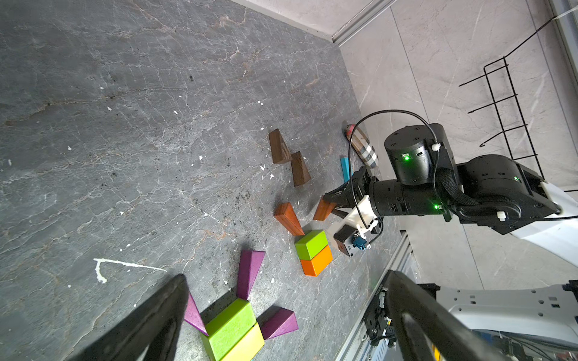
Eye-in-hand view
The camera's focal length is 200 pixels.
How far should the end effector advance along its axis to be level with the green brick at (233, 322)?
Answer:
8.2 centimetres
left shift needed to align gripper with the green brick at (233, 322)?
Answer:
Yes
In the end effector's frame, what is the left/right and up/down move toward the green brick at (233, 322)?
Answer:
6.7 centimetres to the left, 18.0 centimetres down
